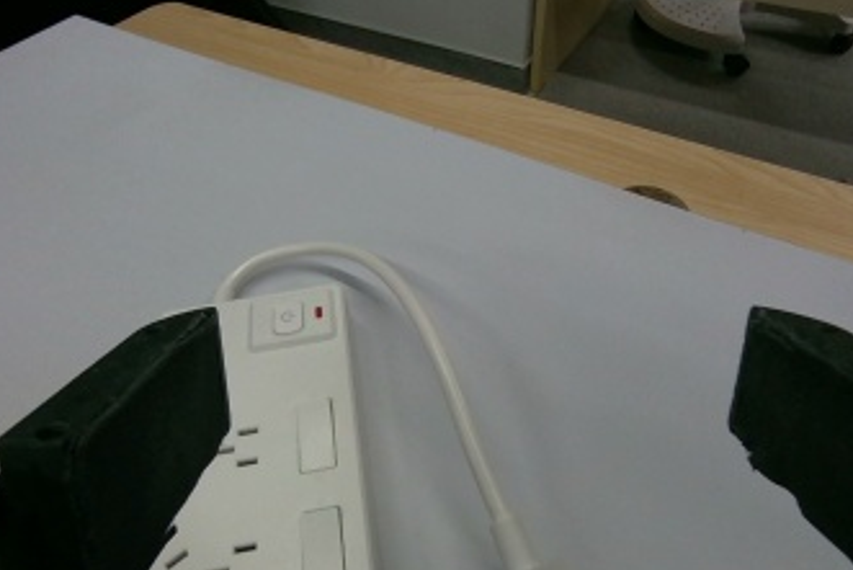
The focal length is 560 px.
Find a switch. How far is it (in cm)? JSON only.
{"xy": [315, 413], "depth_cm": 22.1}
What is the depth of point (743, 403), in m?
0.090
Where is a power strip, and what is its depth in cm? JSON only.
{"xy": [271, 537], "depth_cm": 19.1}
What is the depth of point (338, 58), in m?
0.499
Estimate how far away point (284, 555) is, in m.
0.187
